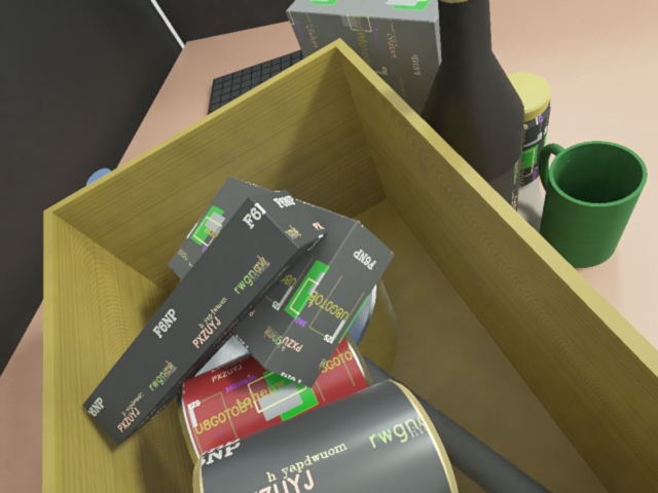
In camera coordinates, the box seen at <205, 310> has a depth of 22.9 centimetres.
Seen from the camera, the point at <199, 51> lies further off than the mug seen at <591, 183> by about 48.9 centimetres.
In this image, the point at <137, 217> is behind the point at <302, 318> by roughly 18.1 centimetres.
